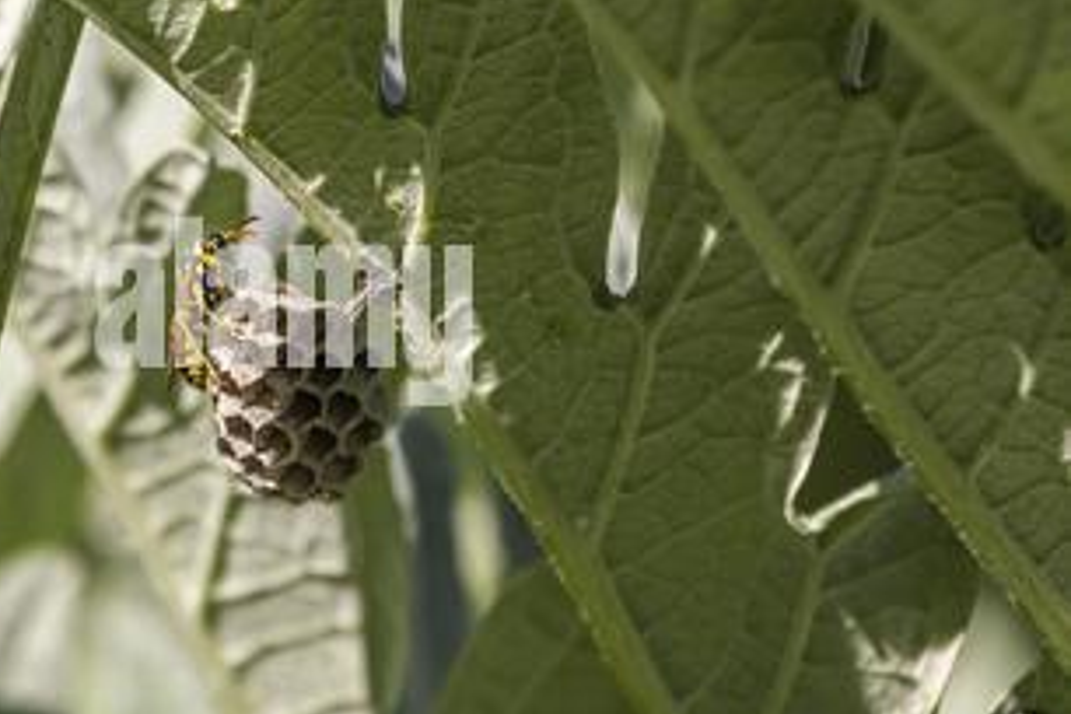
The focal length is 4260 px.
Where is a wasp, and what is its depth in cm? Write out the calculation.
Location: (201, 306)
Opposite edges: (180, 379), (225, 229)
Size in the image = sqrt((225 - 180)^2 + (379 - 229)^2) = 157 px
Real size: about 1.6 cm
Depth = focal length * real size / size in the image = 4260 * 1.6 / 157 = 43.4 cm
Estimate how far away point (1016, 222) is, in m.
0.356
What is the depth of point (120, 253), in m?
0.440
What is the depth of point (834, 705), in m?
0.395
